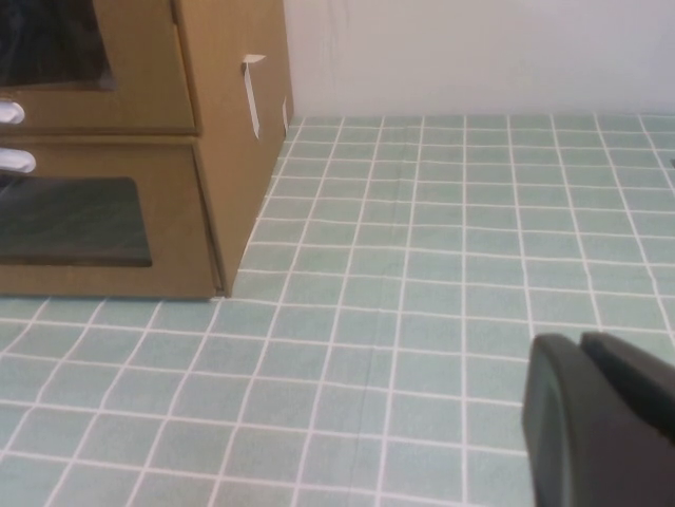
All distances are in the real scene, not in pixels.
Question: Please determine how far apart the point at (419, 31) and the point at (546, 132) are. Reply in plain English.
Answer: Around 7.3 in.

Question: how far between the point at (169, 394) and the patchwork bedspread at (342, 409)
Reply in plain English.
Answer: I can't spot any patchwork bedspread.

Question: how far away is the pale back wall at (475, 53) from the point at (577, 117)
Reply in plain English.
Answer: Roughly 5.7 in in a straight line.

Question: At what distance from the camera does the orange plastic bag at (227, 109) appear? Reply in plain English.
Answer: I can't see the orange plastic bag here.

